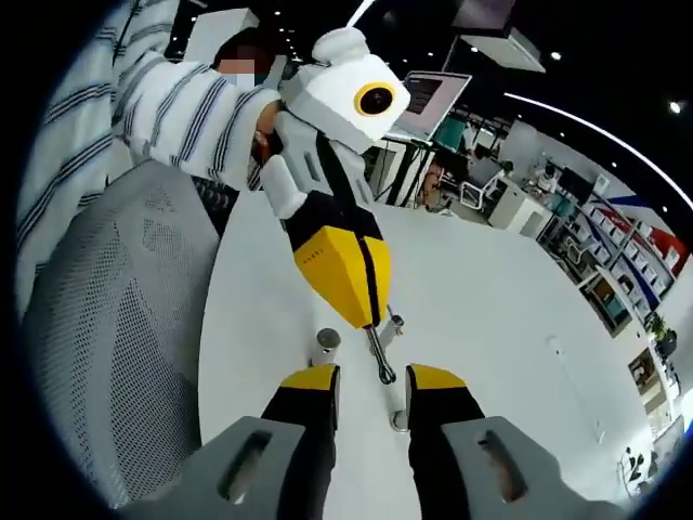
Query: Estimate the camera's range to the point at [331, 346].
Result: 173 mm
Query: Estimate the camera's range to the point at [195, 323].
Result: 228 mm
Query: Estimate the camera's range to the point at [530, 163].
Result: 3922 mm
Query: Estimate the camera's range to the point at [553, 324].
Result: 394 mm
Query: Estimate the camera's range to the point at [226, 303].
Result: 236 mm
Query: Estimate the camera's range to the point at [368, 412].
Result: 193 mm
